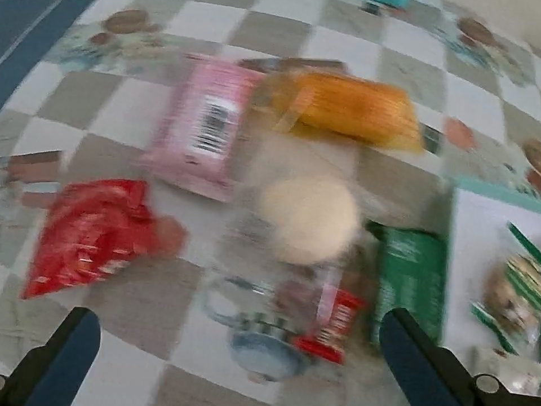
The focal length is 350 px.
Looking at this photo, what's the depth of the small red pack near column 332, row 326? Approximately 17.4 cm.
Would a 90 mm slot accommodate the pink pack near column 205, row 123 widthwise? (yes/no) Yes.
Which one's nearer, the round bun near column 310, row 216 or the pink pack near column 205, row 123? The round bun.
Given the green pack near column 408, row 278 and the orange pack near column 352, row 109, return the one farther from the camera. The orange pack.
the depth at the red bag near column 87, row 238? Approximately 17.8 cm.
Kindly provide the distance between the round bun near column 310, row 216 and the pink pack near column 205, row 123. Approximately 8.5 cm.
